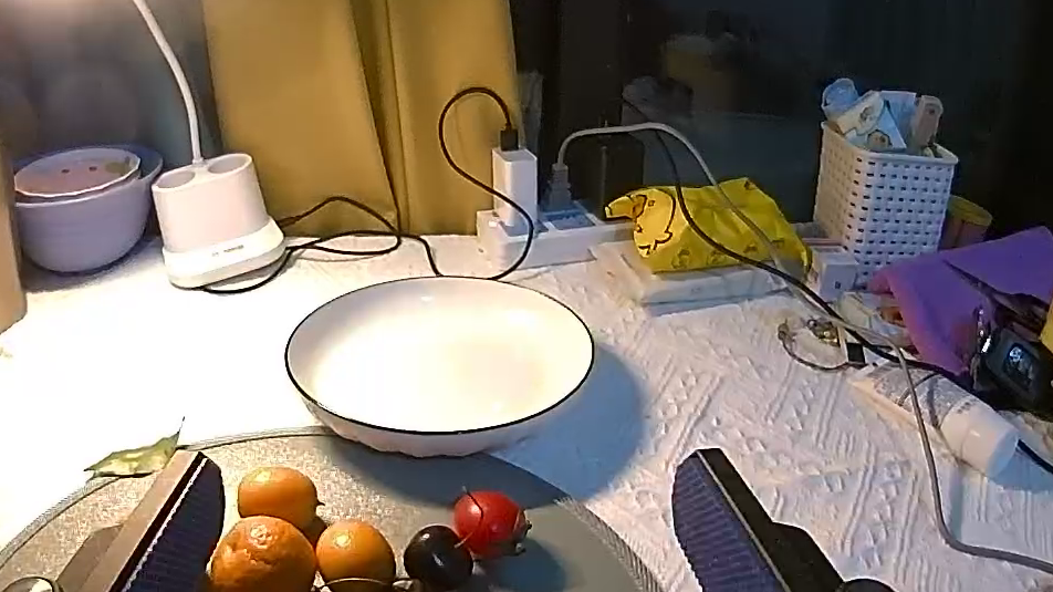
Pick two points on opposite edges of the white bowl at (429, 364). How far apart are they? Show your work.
True size ≈ 17.2 cm
Edges: (285, 367), (591, 367)
Size in the image = 591 - 285 = 306 px
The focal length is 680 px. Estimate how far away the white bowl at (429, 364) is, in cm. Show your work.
Depth = focal length · true size / size in the image = 680 · 17.2 / 306 = 38.2 cm
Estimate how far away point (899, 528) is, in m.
0.268
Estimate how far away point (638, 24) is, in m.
0.589
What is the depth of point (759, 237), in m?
0.463
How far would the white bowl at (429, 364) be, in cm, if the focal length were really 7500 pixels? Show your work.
Depth = focal length · true size / size in the image = 7500 · 17.2 / 306 = 421.6 cm
